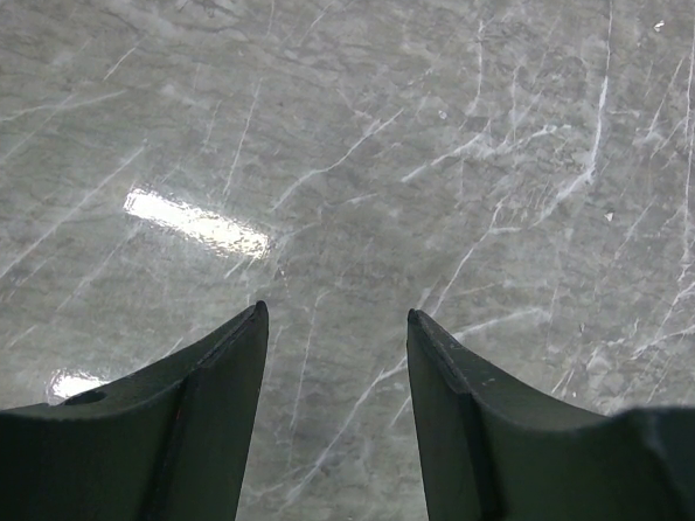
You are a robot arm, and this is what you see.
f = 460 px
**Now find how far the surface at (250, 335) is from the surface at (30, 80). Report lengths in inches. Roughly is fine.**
11 in

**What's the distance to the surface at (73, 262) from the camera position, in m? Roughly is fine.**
0.29 m

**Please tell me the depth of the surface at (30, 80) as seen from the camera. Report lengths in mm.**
294 mm

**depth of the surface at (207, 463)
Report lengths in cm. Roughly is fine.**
9 cm

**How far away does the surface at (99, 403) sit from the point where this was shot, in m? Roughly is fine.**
0.07 m

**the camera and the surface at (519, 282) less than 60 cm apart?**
yes

